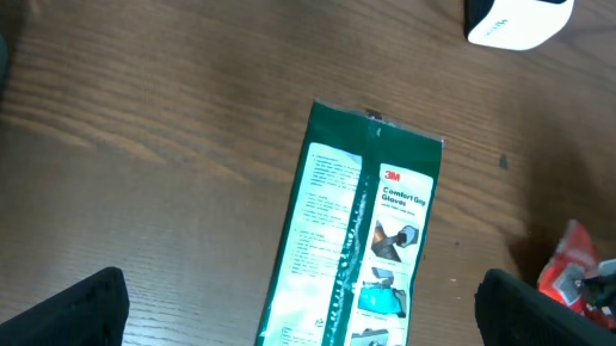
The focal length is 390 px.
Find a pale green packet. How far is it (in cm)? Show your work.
Location: (337, 309)
Opposite edges: (282, 233), (416, 265)
Apparent size = √((416 - 282)² + (265 - 233)²) = 138 px
True size ≈ 13.0 cm
Depth = focal length × true size / apparent size = 390 × 13.0 / 138 = 36.7 cm
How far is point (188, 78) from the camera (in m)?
0.35
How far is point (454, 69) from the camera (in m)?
0.42
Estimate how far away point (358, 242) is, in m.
0.36
